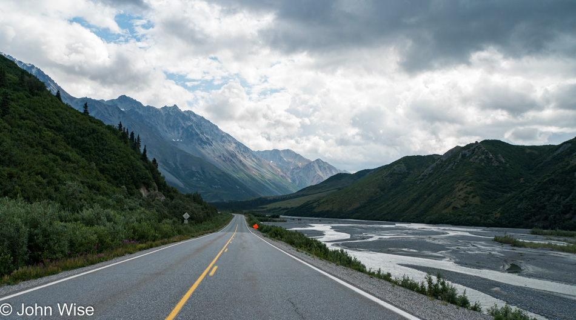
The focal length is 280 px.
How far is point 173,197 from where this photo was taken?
233 ft

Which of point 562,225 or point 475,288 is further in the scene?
point 562,225

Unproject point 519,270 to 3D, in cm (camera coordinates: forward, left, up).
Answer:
(2197, -1830, -875)

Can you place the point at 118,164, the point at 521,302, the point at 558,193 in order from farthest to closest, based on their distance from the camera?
1. the point at 558,193
2. the point at 118,164
3. the point at 521,302

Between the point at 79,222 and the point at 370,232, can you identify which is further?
the point at 370,232

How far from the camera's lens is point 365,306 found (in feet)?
21.7

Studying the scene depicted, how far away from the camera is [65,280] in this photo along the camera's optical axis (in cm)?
876

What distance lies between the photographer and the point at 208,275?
32.0 ft

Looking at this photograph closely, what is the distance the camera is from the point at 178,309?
5.91 metres

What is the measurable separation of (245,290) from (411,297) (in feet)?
16.4

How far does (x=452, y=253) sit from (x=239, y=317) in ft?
105

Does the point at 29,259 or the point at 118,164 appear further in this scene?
the point at 118,164

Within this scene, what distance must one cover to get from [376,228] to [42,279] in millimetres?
74891

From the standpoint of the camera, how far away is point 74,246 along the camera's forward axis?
13812mm

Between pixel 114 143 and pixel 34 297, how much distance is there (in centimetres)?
5967

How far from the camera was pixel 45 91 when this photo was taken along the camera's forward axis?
57.2 m

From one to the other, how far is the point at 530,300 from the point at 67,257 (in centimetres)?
2179

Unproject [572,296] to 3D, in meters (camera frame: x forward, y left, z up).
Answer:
(14.68, -15.05, -7.23)

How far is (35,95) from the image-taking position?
5056 cm

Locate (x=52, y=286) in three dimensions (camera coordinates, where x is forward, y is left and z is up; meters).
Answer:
(7.83, 6.64, -3.58)

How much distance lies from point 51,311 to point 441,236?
58.1 meters

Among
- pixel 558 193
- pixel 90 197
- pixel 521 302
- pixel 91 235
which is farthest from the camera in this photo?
pixel 558 193

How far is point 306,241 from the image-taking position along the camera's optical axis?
1069 inches
